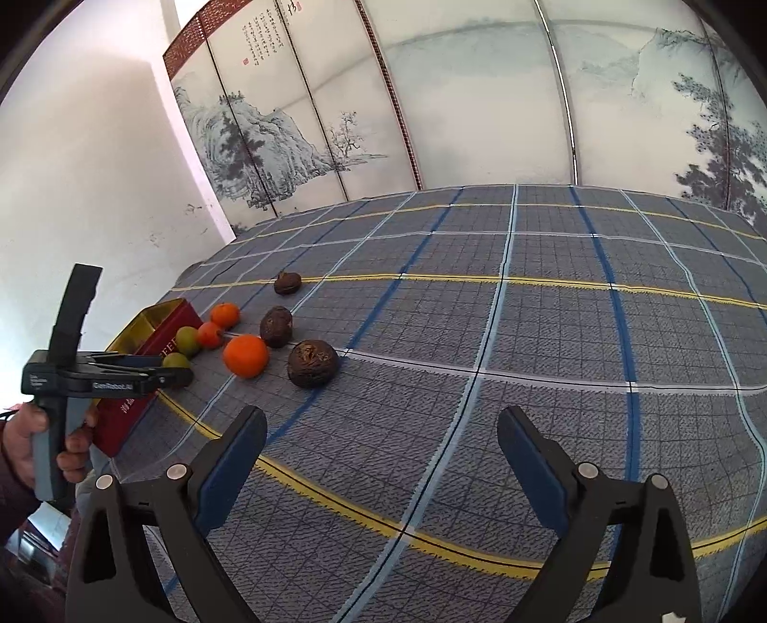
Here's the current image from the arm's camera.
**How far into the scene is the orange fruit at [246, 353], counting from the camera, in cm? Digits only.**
23.0

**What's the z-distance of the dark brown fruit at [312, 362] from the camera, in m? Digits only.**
0.205

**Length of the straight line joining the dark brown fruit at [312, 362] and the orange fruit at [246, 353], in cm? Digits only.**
7.1

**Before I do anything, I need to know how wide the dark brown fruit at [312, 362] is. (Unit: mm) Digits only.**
39

